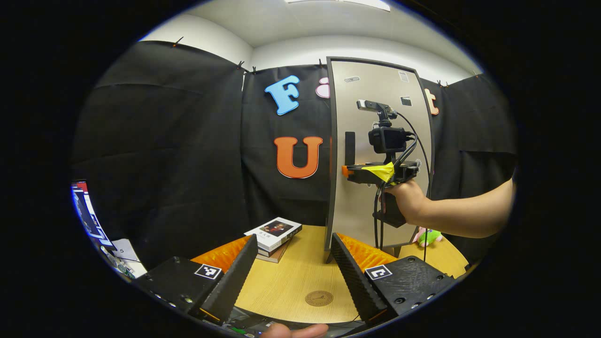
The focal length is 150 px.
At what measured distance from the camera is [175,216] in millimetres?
491

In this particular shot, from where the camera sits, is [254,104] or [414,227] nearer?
[414,227]

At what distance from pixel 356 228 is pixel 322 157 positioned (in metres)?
0.558

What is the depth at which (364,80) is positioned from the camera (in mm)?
385

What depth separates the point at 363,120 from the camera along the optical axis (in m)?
0.407

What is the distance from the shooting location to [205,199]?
66.6 cm

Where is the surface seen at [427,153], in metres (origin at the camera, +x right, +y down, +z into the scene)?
(0.441, -0.068, 0.373)

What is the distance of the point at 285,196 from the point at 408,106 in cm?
88.1

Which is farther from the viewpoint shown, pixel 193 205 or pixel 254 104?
pixel 254 104

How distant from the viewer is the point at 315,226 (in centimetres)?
94.9

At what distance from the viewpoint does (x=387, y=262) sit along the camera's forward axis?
76 mm

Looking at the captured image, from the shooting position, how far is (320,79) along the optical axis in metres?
0.875

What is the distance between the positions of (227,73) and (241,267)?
1063mm

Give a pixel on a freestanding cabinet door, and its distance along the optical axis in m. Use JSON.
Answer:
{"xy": [375, 118], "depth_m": 0.398}

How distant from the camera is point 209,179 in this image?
0.689 metres

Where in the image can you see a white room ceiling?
(300, 24)

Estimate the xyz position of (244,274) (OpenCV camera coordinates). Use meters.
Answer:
(-0.045, 0.097, 0.089)

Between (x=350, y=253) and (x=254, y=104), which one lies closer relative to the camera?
(x=350, y=253)

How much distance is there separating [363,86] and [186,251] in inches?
44.14
